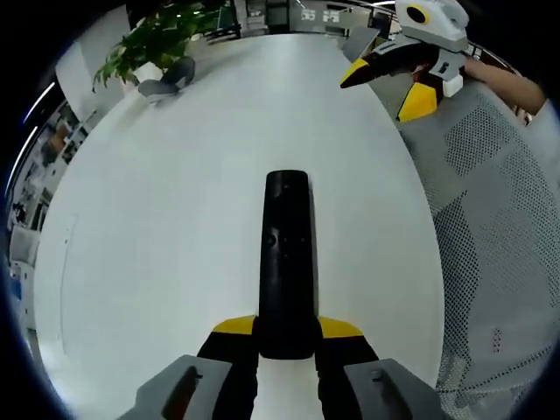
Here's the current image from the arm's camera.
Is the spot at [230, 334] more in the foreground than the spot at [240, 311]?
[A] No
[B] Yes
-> B
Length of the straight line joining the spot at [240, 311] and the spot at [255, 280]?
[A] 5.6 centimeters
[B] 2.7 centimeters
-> B
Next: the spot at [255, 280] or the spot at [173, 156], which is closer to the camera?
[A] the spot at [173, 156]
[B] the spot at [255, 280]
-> B
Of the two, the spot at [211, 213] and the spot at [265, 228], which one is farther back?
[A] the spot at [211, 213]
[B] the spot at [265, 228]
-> A
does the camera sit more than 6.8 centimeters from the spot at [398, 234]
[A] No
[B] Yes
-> B
